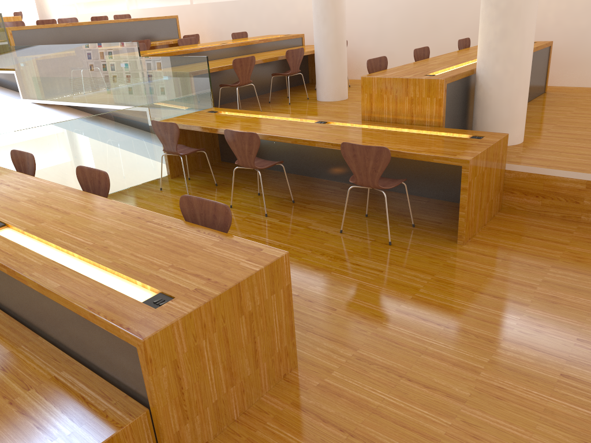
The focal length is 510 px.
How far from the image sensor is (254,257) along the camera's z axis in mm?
2174

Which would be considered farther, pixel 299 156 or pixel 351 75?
pixel 351 75

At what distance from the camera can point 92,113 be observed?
7366 millimetres

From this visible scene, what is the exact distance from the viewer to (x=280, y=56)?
6.86 metres

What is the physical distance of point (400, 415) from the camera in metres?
2.10

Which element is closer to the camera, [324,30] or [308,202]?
[308,202]

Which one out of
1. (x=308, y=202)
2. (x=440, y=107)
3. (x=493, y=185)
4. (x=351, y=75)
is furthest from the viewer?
(x=351, y=75)

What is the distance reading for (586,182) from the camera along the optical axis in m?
3.58

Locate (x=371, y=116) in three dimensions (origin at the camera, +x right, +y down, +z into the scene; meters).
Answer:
(0.67, -0.92, 4.49)

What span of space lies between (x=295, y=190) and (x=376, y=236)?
4.16 ft

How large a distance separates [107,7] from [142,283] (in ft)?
41.0

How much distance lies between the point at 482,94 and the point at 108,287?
3.48 m

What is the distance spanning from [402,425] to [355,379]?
1.07 feet

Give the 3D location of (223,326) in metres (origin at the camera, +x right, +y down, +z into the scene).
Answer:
(-0.28, 0.40, 1.96)

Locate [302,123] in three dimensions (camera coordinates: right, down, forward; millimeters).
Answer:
(60, -886, 4606)

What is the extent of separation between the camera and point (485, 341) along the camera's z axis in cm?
251

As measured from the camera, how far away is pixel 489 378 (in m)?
2.27

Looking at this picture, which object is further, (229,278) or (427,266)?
(427,266)

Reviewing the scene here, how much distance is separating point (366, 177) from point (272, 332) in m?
1.63

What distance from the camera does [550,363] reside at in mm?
2335

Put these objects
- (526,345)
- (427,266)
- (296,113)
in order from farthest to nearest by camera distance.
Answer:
(296,113), (427,266), (526,345)

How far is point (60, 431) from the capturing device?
174 cm

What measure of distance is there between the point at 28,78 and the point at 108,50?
2.02 meters
